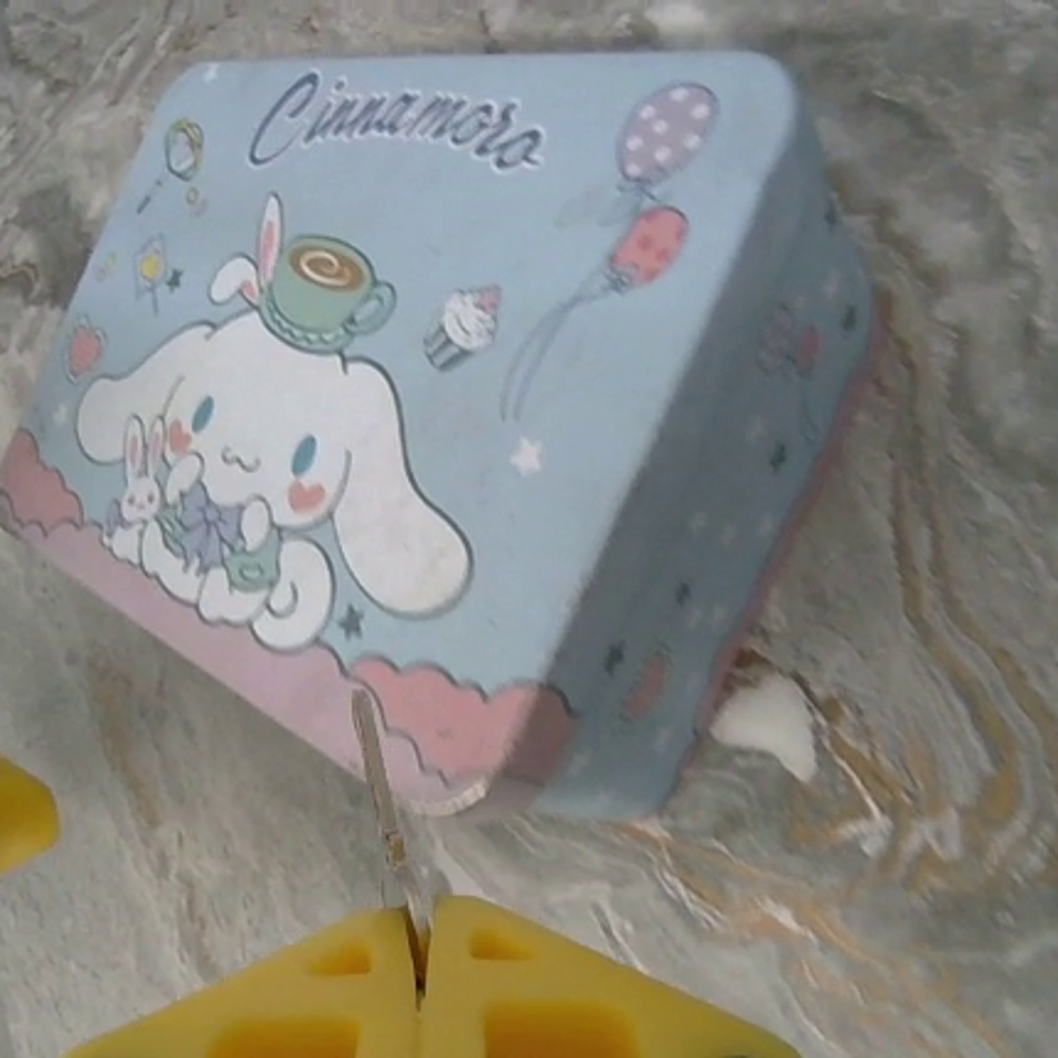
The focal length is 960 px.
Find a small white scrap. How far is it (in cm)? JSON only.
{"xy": [768, 717], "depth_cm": 19.4}
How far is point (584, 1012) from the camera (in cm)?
7.1
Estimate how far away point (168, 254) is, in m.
0.227
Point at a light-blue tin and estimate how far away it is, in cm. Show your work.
Position in the image: (429, 392)
Edge pixels: (291, 729), (592, 56)
Size in pixels = √((592 - 291)² + (729 - 56)²) = 737 px
Actual size ≈ 12.8 cm
Depth = focal length · actual size / size in pixels = 960 · 12.8 / 737 = 16.7 cm
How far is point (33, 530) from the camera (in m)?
0.235
